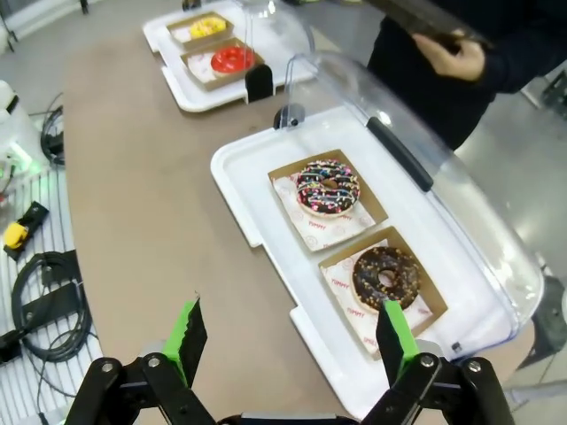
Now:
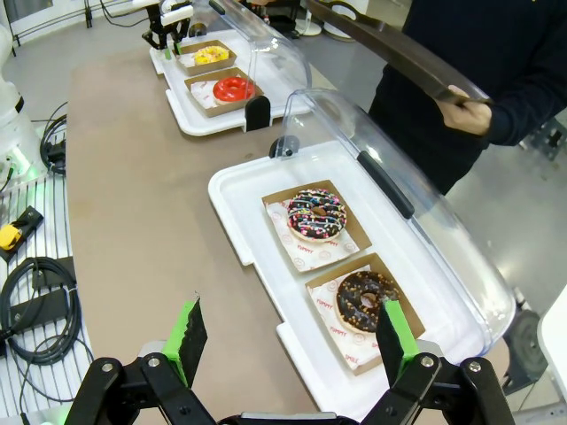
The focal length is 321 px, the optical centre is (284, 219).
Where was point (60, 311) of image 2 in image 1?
[71, 306]
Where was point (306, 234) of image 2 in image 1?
[318, 209]
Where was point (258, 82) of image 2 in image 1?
[257, 50]
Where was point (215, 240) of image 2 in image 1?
[221, 221]
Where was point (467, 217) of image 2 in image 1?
[484, 179]
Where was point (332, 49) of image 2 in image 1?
[337, 12]
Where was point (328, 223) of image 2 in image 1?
[340, 196]
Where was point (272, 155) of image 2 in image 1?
[276, 126]
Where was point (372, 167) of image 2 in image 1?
[384, 134]
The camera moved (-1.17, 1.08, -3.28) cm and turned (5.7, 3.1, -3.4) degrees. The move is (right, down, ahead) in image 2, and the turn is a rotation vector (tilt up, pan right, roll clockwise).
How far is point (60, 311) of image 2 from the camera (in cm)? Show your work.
Same point in image 1: (71, 306)
Lens distortion: too large to triangulate
Depth ~ 50.1 cm
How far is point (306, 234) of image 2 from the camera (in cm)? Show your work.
Same point in image 1: (318, 209)
Lens distortion: small
With the camera's turn undone = (318, 209) rotated by (-5.7, -3.1, 3.4) degrees = (300, 242)
Parallax in y = 242 - 234 = 8 px, too small to triangulate
Depth ~ 48.2 cm
